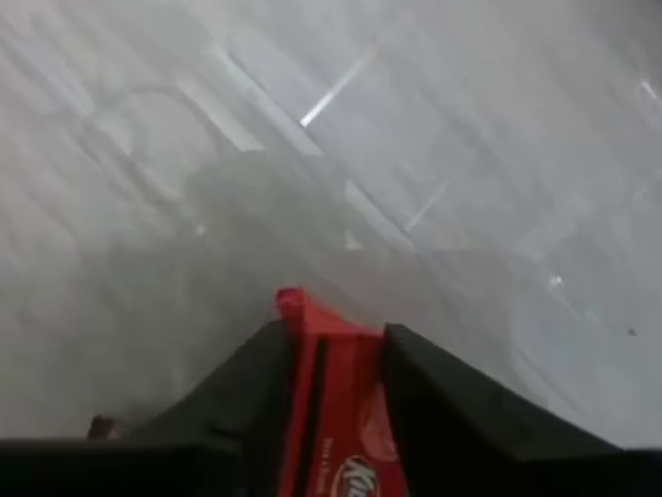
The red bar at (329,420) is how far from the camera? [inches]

The camera is separated from the red bar at (329,420) by 4.0 in.

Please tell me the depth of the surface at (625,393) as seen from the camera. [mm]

Along the camera's viewing axis, the surface at (625,393) is 130 mm out.

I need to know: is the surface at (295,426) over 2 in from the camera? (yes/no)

yes

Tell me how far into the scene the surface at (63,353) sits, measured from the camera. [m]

The z-distance from the camera to the surface at (63,353) is 0.111 m.

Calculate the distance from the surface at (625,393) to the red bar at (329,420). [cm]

distance from the surface at (625,393) to the red bar at (329,420) is roughly 8.2 cm

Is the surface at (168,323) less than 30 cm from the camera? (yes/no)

yes

